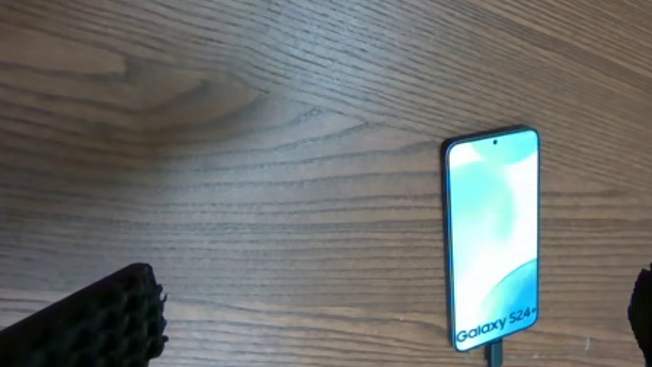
Along where the gripper points, the separation between its tips and the phone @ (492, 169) is twenty centimetres.
To center on the phone, the arm must translate right.
